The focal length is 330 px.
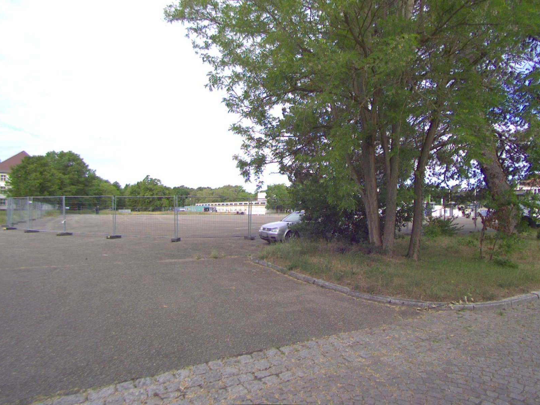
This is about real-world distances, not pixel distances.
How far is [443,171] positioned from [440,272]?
561 inches

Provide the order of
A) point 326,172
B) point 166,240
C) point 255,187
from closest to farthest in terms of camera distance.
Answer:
point 326,172
point 255,187
point 166,240

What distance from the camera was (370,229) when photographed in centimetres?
927

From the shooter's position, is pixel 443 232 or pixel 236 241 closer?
pixel 236 241

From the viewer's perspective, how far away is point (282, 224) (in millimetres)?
13561

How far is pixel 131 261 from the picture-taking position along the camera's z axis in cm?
892

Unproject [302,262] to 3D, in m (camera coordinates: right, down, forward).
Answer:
(0.76, 1.37, 7.84)

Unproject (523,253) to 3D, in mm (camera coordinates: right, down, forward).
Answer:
(7694, 1499, 10071)

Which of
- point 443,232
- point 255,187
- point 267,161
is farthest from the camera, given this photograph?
point 443,232

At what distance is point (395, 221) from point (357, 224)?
3.68ft

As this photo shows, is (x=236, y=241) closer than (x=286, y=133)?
No

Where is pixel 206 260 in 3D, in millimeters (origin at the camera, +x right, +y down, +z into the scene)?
(-1805, 1591, 9431)

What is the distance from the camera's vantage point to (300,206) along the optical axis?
36.5ft

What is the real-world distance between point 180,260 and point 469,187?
17489 millimetres

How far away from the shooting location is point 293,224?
1176cm

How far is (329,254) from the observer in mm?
9025

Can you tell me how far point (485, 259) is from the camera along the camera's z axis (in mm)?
8457

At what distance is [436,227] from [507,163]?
21.6 feet

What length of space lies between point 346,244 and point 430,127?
3.93 meters

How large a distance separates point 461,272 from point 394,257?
1.92 metres

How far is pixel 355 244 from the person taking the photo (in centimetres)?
963

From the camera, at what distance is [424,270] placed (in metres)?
7.20
